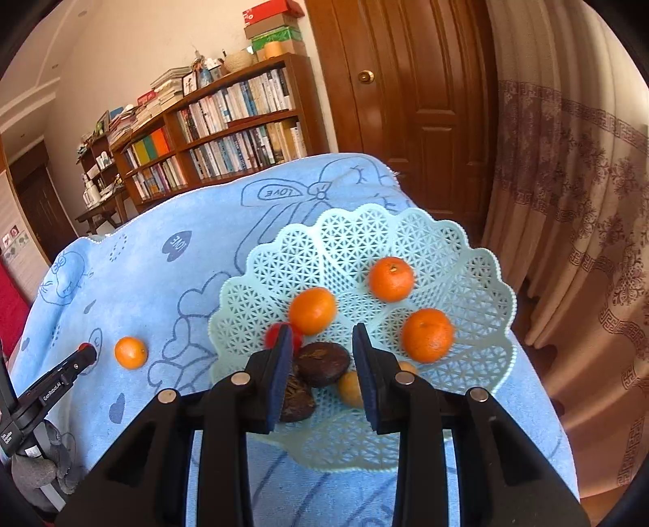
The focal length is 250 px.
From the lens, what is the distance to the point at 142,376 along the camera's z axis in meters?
0.194

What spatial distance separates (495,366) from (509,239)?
96.4 cm

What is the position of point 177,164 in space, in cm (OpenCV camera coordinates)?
(-93.1, -65.8, 130.8)

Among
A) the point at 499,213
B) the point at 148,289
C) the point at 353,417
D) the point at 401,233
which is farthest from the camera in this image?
the point at 499,213

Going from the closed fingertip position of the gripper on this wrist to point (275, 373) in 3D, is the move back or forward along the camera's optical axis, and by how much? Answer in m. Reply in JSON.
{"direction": "back", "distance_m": 0.045}

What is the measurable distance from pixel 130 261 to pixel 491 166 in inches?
56.43

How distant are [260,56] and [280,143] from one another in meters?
0.453

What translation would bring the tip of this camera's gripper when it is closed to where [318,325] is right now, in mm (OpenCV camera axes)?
(-4, 8, 60)

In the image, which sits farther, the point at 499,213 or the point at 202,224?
the point at 499,213

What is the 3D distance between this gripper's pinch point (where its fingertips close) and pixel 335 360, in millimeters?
37

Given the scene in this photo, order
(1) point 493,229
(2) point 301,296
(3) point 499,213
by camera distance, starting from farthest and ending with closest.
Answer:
(1) point 493,229
(3) point 499,213
(2) point 301,296

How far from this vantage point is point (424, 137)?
1011 mm

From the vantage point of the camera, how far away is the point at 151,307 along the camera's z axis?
0.266 m

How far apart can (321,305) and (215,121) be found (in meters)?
1.296

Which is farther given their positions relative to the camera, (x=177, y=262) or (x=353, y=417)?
(x=177, y=262)

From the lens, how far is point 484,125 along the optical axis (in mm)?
851

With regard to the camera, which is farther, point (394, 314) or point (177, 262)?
point (177, 262)

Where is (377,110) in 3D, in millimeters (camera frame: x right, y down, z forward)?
(263, -745, 996)

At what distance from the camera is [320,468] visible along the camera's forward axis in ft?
0.283

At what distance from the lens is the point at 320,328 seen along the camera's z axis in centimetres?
19.1

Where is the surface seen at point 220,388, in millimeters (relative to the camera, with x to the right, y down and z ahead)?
(-34, 40, 71)

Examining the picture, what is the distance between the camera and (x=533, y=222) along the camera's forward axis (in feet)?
2.156

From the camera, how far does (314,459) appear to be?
9.4 cm

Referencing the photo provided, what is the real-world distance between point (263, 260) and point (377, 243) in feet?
0.355

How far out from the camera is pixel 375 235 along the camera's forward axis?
0.233 metres

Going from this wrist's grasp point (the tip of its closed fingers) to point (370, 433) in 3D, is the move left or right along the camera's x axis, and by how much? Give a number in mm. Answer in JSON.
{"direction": "right", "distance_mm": 26}

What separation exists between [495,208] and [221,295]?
112.7 centimetres
